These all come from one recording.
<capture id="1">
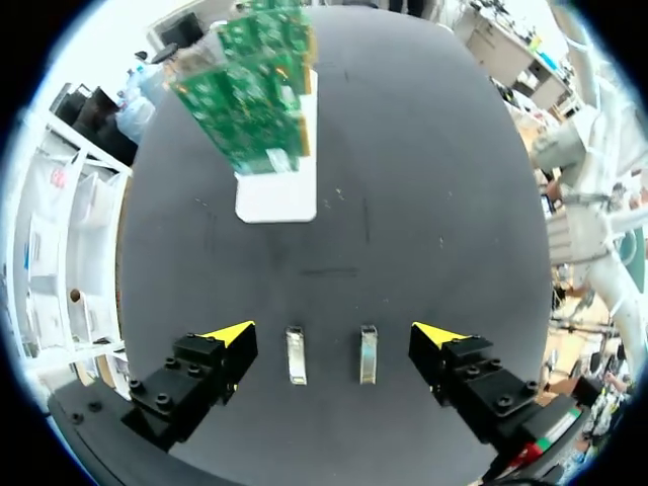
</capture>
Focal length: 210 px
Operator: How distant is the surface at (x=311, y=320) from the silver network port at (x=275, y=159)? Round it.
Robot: 6 in
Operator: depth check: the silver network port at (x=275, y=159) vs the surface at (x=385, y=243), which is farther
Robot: The surface at (x=385, y=243)
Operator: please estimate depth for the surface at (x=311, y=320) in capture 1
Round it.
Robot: 8 in
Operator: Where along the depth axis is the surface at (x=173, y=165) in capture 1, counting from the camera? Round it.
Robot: 8 in
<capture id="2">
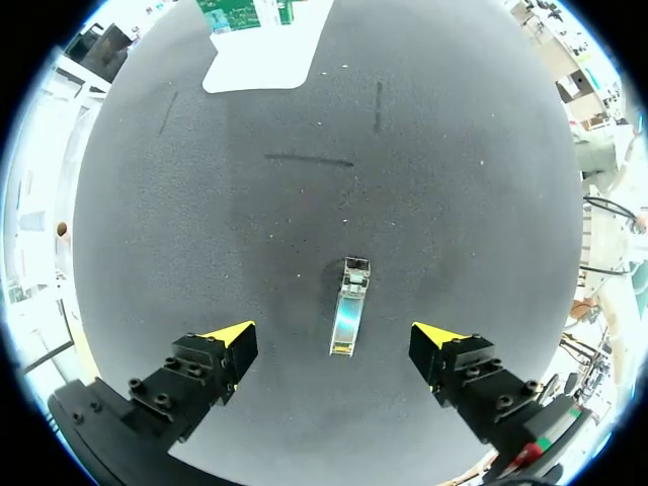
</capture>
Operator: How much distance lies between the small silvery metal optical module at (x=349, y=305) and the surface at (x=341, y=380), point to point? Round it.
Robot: 2 in
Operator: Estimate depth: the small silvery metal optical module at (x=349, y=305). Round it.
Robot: 5 in
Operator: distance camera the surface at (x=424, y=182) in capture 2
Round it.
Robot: 5 in
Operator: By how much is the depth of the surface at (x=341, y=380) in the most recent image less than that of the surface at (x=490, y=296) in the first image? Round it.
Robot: 3 in
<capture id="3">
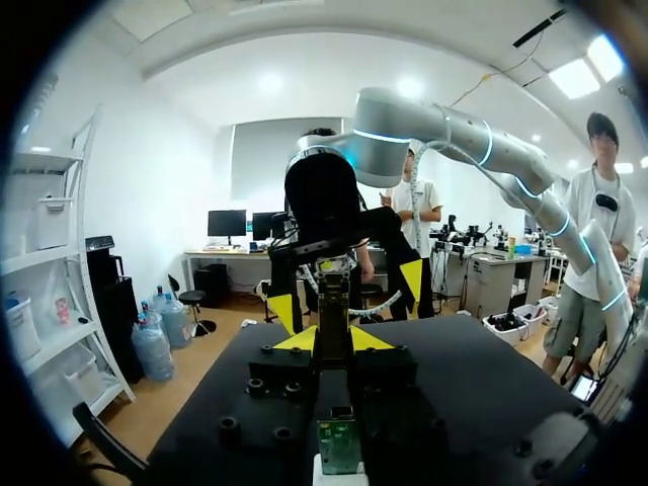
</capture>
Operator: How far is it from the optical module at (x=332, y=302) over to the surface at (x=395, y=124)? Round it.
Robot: 11 in
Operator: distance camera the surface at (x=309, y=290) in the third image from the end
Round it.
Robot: 8 in
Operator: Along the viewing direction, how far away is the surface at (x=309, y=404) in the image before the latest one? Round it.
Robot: 5 in
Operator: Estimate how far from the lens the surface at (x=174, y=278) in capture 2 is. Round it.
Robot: 4 in
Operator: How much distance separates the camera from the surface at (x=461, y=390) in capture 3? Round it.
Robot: 10 in
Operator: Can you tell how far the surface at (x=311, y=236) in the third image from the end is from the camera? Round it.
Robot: 8 in
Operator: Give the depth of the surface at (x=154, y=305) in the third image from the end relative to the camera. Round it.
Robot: 7 in
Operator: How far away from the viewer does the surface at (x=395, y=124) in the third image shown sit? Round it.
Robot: 11 in
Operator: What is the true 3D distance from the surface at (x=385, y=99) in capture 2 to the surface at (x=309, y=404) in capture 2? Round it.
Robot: 9 in
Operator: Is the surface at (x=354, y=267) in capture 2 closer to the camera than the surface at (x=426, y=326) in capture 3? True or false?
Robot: True
